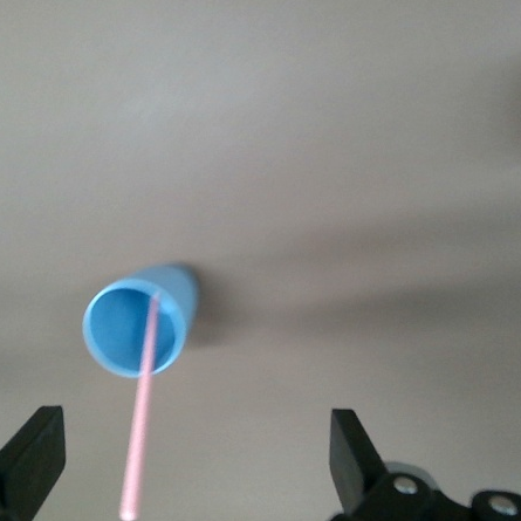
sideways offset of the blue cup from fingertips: Left: 9.1 centimeters
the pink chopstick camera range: 33.9 centimeters
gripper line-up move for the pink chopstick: Left: 5.9 centimeters, then down: 10.4 centimeters
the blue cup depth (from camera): 40.6 centimeters
